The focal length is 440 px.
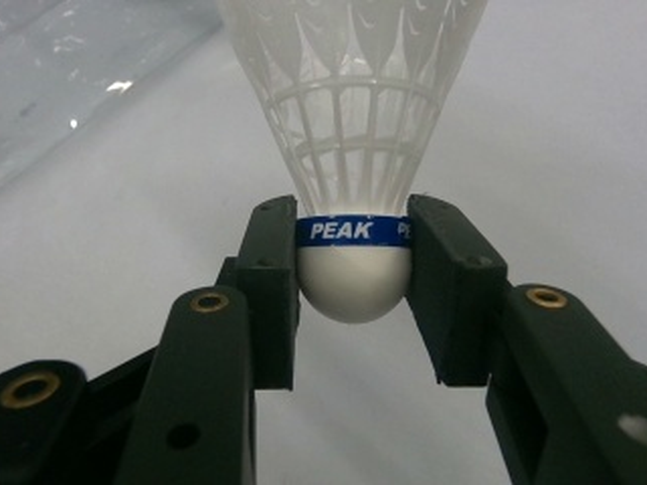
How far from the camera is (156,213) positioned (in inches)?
8.47

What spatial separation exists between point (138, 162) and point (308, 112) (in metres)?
0.17

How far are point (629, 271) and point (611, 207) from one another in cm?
3.1

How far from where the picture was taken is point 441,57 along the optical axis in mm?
94

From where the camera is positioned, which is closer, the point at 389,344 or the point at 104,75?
the point at 389,344

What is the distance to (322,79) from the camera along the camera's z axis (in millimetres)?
92

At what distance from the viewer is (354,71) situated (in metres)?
0.09

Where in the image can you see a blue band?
[350,231]

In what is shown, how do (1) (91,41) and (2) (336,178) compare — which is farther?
(1) (91,41)

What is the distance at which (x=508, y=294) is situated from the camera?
7.6 cm

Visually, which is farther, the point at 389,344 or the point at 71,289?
the point at 71,289

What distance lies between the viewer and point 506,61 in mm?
238

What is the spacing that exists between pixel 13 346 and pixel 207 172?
0.384 ft

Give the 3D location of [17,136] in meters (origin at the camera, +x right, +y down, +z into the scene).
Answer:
(-0.172, -0.059, 0.243)

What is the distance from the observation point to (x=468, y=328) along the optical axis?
80 mm

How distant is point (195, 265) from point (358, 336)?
81 mm

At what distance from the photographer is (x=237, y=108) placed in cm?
24.0

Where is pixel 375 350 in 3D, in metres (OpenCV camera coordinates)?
(0.021, 0.044, 0.178)
